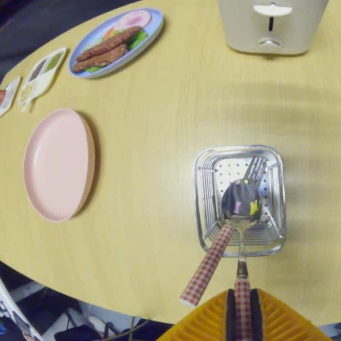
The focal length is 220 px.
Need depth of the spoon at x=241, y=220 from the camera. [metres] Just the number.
0.178

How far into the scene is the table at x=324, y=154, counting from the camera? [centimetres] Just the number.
23.9

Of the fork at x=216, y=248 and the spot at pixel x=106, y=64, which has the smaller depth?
fork at x=216, y=248

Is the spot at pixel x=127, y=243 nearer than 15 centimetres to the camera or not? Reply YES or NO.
NO

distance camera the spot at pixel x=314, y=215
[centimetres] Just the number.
23.5

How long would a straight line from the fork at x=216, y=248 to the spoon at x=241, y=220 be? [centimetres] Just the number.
3.8

